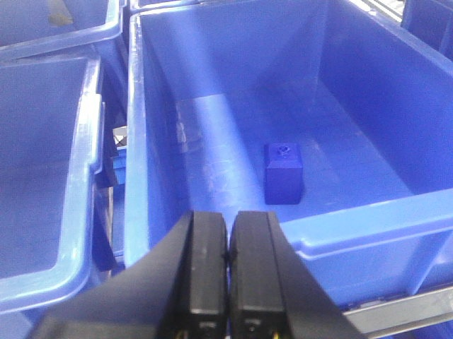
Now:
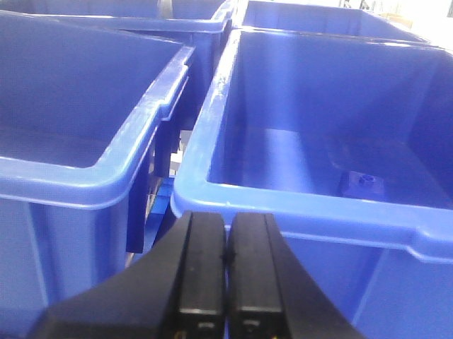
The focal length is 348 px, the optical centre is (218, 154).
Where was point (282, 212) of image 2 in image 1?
hidden
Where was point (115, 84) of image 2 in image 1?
[34, 112]
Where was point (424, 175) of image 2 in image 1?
[336, 108]
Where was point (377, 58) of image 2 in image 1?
[275, 10]
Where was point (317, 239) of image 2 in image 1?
hidden
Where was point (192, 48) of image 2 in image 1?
[98, 61]
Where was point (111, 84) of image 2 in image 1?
[30, 113]
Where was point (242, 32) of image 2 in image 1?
[141, 16]
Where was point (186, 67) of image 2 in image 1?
[99, 96]
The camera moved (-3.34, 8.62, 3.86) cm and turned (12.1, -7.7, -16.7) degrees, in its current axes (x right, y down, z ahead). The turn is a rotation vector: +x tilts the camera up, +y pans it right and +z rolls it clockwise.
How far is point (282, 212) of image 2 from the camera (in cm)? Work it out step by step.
Match in image 1: hidden, so can't triangulate
Estimated depth ≈ 16.7 cm
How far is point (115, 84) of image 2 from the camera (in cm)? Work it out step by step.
Match in image 1: (34, 112)
Lens distortion: small
Corrected for the turn = (34, 112) rotated by (-12.1, 7.7, 16.7) degrees = (100, 144)
Disparity in y = 144 − 84 = 60 px
Pixels from centre = 144 − 154 = -10 px
Depth = (focal length × move down − pixels from centre × move ahead) ÷ disparity = (348 × 8.62 − (-10) × 3.86) ÷ 60 = (2999.76 − (-38.6)) ÷ 60 = 3038.36 ÷ 60 = 50.6 cm
